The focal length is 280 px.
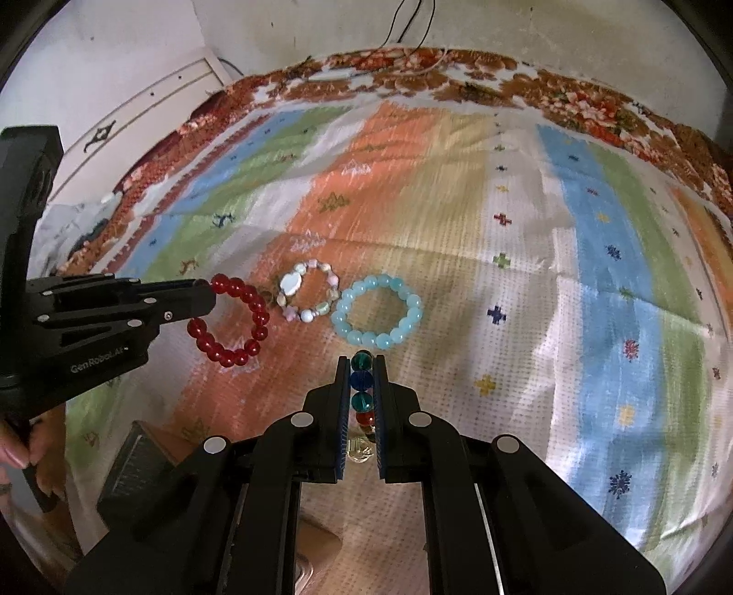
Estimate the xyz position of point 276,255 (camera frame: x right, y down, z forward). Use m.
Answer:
(-0.090, -0.045, 0.275)

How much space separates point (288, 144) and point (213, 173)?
15.0cm

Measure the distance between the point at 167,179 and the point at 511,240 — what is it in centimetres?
66.1

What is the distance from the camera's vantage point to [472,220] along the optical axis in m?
0.26

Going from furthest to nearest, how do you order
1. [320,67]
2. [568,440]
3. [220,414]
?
[320,67]
[220,414]
[568,440]

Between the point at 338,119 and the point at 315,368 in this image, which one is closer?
the point at 315,368

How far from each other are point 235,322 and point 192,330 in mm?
91

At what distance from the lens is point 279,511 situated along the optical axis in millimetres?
45

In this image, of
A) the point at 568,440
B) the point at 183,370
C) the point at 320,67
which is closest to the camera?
the point at 568,440

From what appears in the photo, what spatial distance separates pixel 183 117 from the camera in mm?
709

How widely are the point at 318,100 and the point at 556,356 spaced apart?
0.72m

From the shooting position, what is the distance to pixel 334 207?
305 millimetres

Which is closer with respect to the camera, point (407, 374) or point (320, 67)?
point (407, 374)

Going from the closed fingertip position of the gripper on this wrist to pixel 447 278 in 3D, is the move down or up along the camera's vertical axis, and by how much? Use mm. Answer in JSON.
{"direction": "up", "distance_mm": 55}

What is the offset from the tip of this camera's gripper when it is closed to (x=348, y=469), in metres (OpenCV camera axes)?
(-0.012, 0.073, 0.029)

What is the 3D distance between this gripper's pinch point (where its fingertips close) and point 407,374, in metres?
0.07

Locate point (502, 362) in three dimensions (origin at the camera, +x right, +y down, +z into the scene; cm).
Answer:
(9.8, 4.5, 18.1)

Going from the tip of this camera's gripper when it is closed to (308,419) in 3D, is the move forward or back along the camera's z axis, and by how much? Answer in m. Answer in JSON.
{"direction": "back", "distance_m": 0.054}

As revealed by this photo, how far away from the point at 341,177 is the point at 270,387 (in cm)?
26.6

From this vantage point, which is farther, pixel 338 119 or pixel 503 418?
pixel 338 119

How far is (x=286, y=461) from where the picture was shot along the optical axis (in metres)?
0.06

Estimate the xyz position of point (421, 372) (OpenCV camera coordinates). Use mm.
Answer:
(39, 50, 189)

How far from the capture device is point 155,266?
303mm

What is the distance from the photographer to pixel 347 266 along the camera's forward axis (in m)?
0.25

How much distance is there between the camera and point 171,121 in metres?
0.67

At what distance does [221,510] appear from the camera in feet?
0.16

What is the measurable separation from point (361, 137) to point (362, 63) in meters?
0.53
